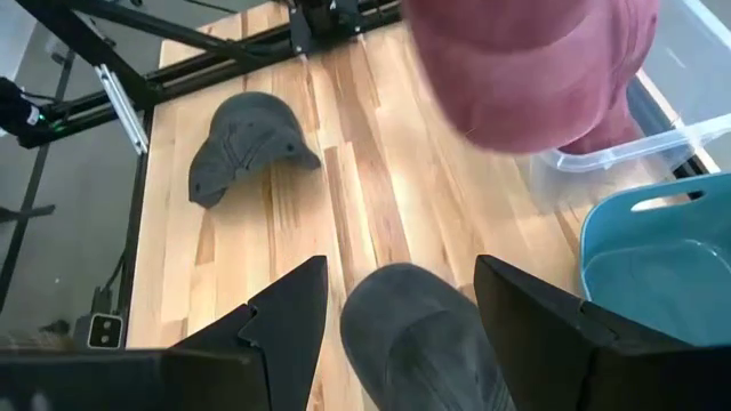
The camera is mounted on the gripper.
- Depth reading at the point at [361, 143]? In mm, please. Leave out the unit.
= 550
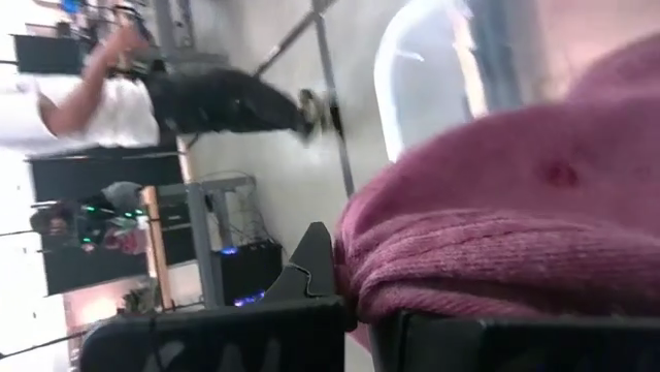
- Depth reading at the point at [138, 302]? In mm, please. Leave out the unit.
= 2648
